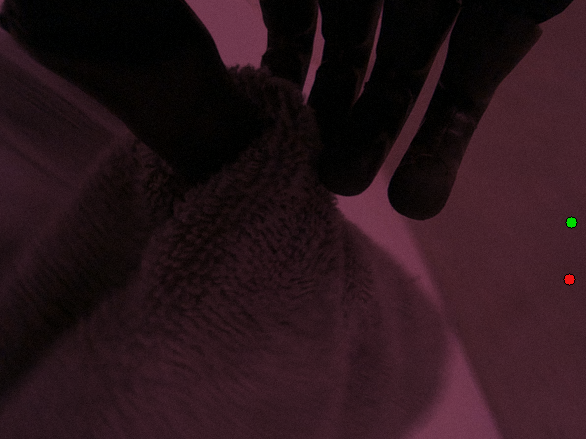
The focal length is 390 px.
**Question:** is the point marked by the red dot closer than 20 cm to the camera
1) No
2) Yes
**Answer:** 1) No

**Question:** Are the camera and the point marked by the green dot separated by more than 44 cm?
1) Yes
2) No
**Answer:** 1) Yes

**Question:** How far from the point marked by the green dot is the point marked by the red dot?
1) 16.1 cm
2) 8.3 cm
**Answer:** 2) 8.3 cm

